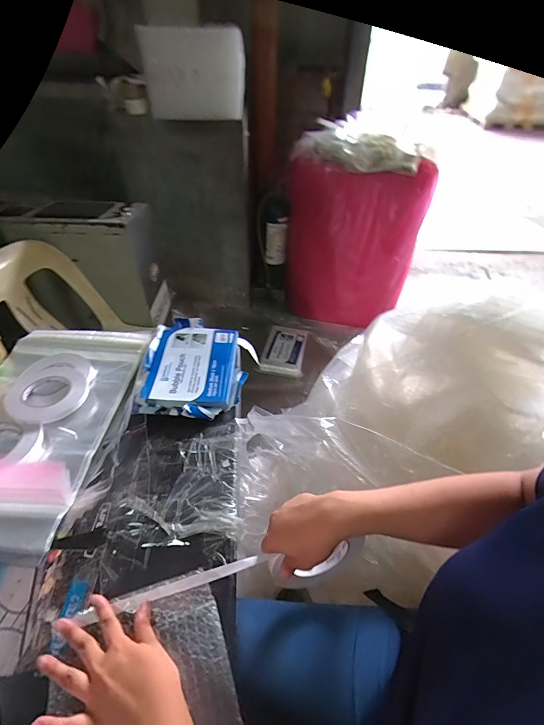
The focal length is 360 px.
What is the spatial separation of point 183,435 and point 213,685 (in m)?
0.334

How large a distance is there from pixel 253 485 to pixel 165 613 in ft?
1.444

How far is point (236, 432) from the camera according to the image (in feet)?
2.065

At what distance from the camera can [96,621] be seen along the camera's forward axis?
428 mm

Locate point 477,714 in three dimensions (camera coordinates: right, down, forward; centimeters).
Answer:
(10.0, 17.1, 17.5)

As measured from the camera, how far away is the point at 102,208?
116.1 centimetres

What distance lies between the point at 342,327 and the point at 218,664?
1.663 m

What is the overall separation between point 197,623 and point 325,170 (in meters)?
1.433

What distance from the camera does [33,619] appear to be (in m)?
0.434

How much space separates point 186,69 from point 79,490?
1.317 meters

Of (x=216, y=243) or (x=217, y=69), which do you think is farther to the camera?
(x=216, y=243)

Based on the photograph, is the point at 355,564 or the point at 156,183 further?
the point at 156,183

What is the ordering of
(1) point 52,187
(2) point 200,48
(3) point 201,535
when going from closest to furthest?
(3) point 201,535, (2) point 200,48, (1) point 52,187

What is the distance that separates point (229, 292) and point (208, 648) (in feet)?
5.770

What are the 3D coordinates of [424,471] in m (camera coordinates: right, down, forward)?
(0.218, 0.157, 0.516)

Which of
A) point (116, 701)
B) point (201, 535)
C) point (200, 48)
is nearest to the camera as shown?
point (116, 701)

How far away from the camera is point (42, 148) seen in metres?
1.674

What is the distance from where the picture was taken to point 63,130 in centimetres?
161.3

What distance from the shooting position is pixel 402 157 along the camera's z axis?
135.2 cm

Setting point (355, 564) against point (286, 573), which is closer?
point (286, 573)

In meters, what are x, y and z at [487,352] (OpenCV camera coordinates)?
(0.369, -0.018, 0.617)

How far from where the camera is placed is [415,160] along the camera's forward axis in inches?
52.78

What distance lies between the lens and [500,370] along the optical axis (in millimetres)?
653
